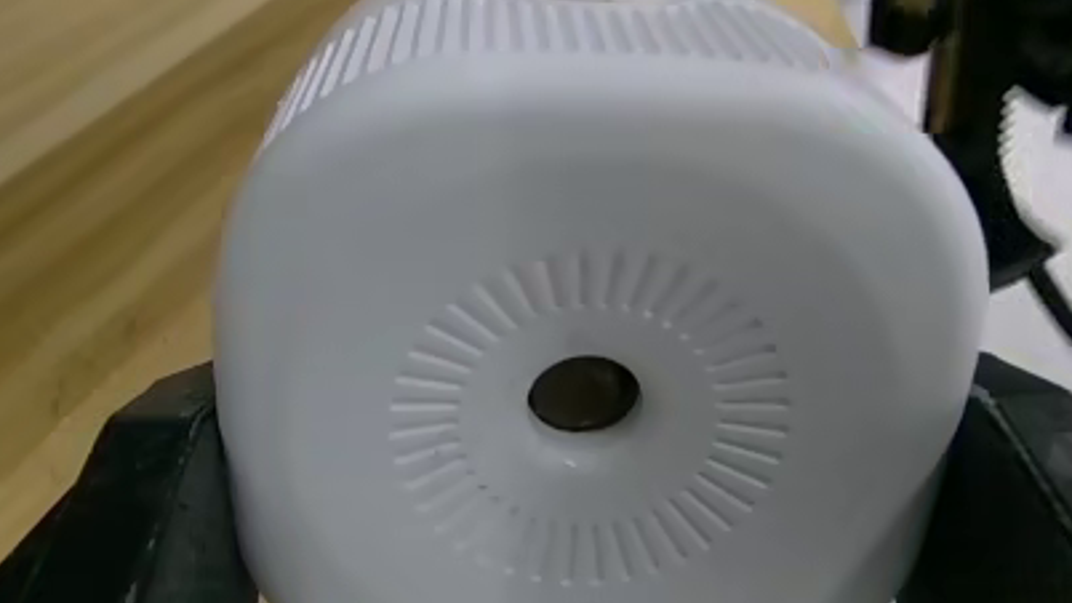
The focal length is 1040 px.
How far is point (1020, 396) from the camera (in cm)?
7.9
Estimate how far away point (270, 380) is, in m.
0.076
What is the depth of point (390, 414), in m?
0.078
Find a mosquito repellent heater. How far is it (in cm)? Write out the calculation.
Location: (604, 294)
Opposite edges: (225, 242), (935, 473)
Apparent size = √((935 - 225)² + (473 - 242)²) = 747 px
Actual size ≈ 5.7 cm
Distance = focal length × actual size / apparent size = 1040 × 5.7 / 747 = 7.9 cm
